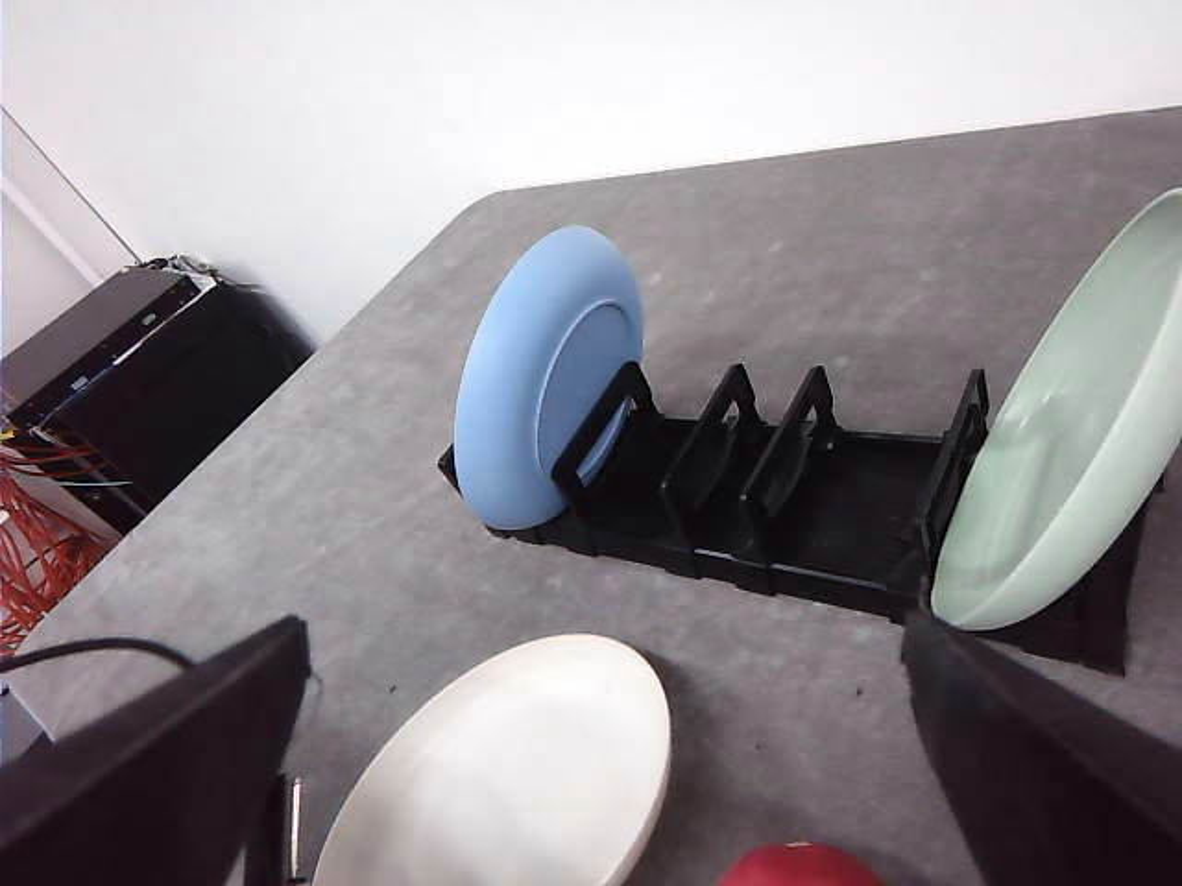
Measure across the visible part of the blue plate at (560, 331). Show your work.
True size ≈ 18.3 cm
Edges: (472, 510), (610, 243)
Size in pixels = √((610 − 472)² + (510 − 243)²) = 301 px
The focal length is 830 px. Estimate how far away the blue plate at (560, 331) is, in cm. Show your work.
Distance from the camera = focal length × true size ÷ size in pixels = 830 × 18.3 ÷ 301 = 50.5 cm
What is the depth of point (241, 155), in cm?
139.5
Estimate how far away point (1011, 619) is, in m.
0.320
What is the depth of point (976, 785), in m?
0.094
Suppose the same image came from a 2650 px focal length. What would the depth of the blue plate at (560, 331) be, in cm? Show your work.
Distance from the camera = focal length × true size ÷ size in pixels = 2650 × 18.3 ÷ 301 = 161.1 cm
